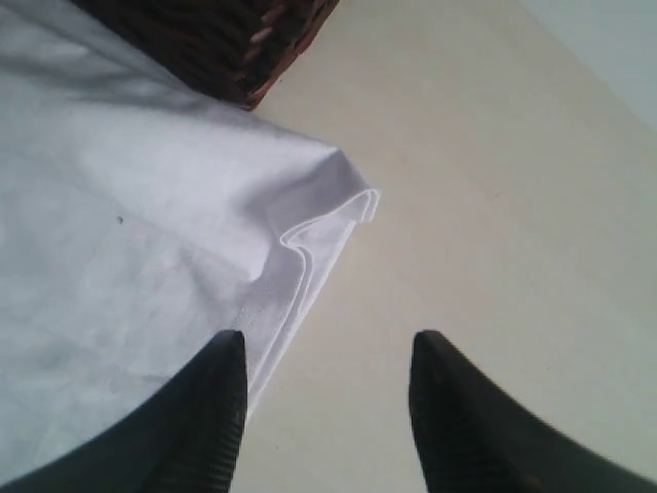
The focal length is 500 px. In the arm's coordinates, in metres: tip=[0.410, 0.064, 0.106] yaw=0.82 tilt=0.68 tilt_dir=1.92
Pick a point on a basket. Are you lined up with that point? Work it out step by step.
Basket: pixel (229, 48)
Spot straight below the gripper: (225, 356)
Error right in the picture ≈ -0.015 m
Error up in the picture ≈ 0.125 m
Picture right, in the arm's axes = (cos(yaw), sin(yaw)) = (cos(0.82), sin(0.82)) = (0.682, 0.731)
Picture up, in the arm's axes = (-sin(yaw), cos(yaw)) = (-0.731, 0.682)
Move = error right × picture right + error up × picture up = -0.015 × (0.682, 0.731) + 0.125 × (-0.731, 0.682) = (-0.102, 0.074) m
Target = tip + move = (0.410, 0.064) + (-0.102, 0.074) = (0.308, 0.138) m
Length of the move = √((-0.102)² + 0.074²) = 0.126 m
Lined up (within 0.02 m)? 0.126 ≥ 0.02, so no
